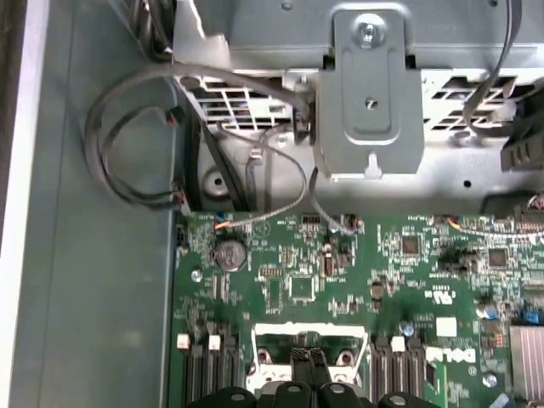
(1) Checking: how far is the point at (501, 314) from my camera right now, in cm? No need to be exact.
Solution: 22 cm, roughly.
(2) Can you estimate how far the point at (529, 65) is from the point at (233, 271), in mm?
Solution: It comes to 200 mm.
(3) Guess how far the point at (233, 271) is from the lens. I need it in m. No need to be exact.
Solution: It's about 0.23 m away.
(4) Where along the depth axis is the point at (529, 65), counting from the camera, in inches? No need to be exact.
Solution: 6 in.
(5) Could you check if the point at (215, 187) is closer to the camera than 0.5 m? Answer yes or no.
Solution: Yes.
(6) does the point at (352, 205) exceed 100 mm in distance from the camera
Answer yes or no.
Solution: Yes.
